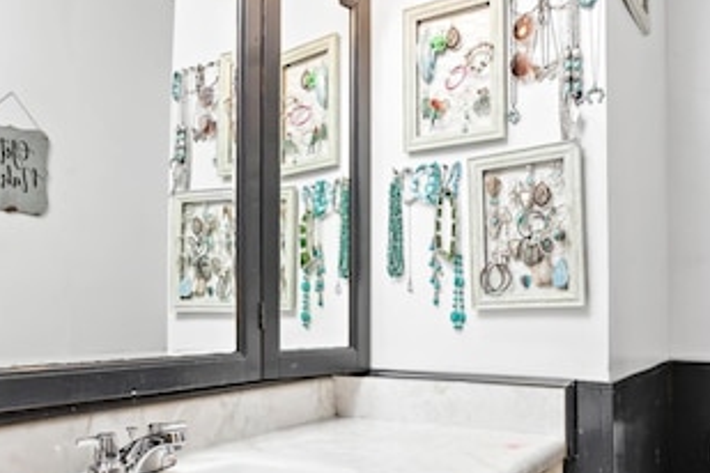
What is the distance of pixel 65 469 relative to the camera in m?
1.11

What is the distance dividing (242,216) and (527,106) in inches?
25.9

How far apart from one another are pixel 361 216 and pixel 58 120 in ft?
2.76

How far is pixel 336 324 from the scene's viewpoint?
1775 mm

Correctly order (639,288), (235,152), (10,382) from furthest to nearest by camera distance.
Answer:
1. (639,288)
2. (235,152)
3. (10,382)

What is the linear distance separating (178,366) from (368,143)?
31.6 inches

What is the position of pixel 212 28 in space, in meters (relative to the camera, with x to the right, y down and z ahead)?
(-0.29, -0.40, 1.52)

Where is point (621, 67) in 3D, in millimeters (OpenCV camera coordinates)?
(575, -358, 1728)

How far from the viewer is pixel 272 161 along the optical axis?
1.61 metres

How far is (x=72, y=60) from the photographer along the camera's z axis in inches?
48.4

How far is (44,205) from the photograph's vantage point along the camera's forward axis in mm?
1153

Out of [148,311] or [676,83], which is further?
[676,83]

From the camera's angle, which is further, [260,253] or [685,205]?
[685,205]

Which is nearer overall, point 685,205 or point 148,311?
point 148,311

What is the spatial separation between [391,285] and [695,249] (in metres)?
0.92

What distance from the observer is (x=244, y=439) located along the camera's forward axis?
1.49 metres

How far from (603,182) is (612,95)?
0.19m

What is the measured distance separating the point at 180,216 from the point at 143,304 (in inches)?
7.7

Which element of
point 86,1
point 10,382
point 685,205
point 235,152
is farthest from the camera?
point 685,205

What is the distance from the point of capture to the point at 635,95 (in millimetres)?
1859

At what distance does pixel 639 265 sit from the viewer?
1833 millimetres

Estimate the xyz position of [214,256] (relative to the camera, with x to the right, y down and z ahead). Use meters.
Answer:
(-0.28, 0.04, 1.48)

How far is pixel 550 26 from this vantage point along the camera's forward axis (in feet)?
5.46
